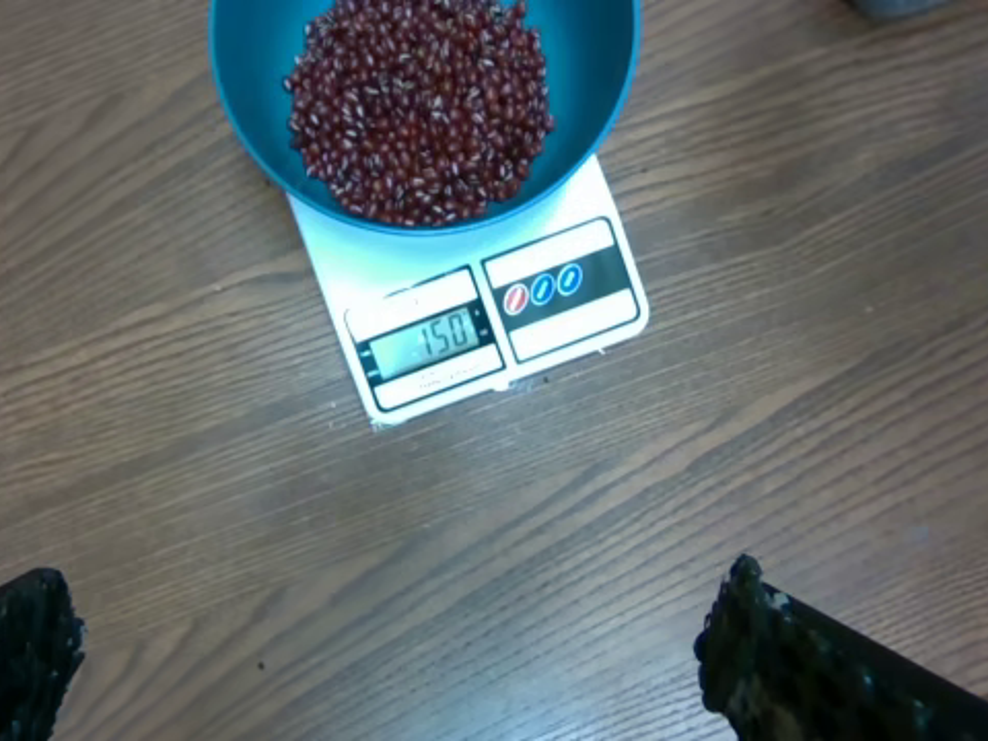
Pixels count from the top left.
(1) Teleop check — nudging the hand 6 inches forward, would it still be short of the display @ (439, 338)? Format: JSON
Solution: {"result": true}
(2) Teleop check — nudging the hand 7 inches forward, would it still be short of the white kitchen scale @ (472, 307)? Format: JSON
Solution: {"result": true}
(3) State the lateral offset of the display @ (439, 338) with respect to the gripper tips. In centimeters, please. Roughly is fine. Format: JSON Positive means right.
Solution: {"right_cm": 2}
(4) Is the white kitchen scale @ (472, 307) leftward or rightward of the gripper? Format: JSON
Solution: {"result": "right"}
